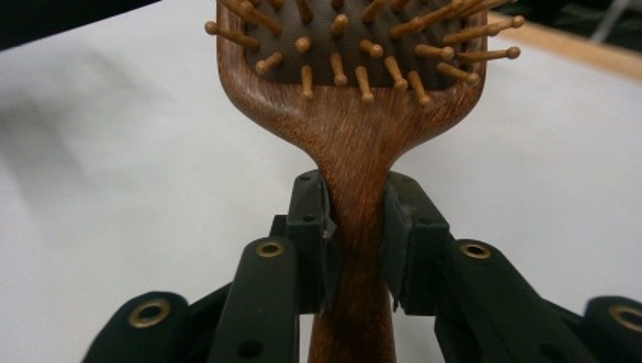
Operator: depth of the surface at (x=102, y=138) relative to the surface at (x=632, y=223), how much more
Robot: 6.8 cm
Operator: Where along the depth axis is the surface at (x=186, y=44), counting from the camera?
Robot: 36.8 cm
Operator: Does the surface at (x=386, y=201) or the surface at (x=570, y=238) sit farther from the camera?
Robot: the surface at (x=570, y=238)
